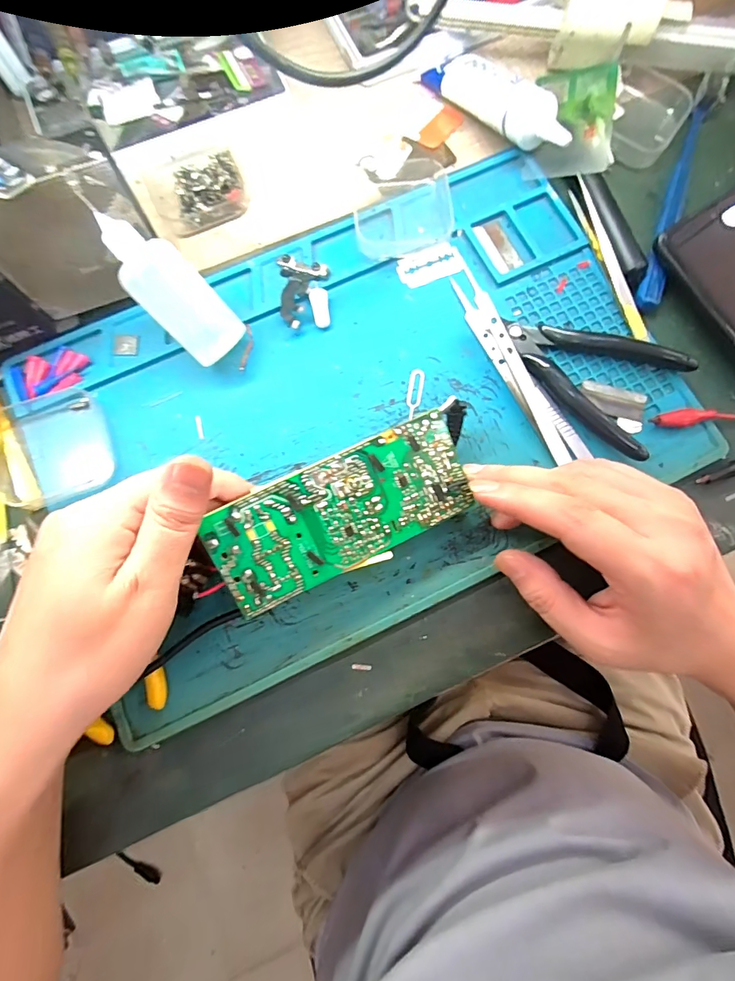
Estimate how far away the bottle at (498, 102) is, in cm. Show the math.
Opposite edges: (449, 63), (570, 143)
True span across the view ≈ 10.0 cm
Span in the image = √((570 − 449)² + (143 − 63)²) = 145 px
Focal length ≈ 440 px
Distance from the camera = focal length × true span ÷ span in the image = 440 × 10.0 ÷ 145 = 30.3 cm
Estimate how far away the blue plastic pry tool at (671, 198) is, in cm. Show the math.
Opposite edges: (704, 108), (643, 314)
True span across the view ≈ 14.4 cm
Span in the image = √((704 − 643)² + (314 − 108)²) = 215 px
Distance from the camera = focal length × true span ÷ span in the image = 440 × 14.4 ÷ 215 = 29.5 cm
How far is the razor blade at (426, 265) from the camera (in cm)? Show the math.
Opposite edges: (398, 277), (460, 254)
True span across the view ≈ 4.4 cm
Span in the image = √((460 − 398)² + (277 − 254)²) = 66 px
Distance from the camera = focal length × true span ÷ span in the image = 440 × 4.4 ÷ 66 = 29.3 cm
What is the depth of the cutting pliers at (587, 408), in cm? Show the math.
Opposite edges: (505, 320), (648, 457)
True span across the view ≈ 12.1 cm
Span in the image = √((648 − 505)² + (457 − 320)²) = 198 px
Distance from the camera = focal length × true span ÷ span in the image = 440 × 12.1 ÷ 198 = 26.9 cm
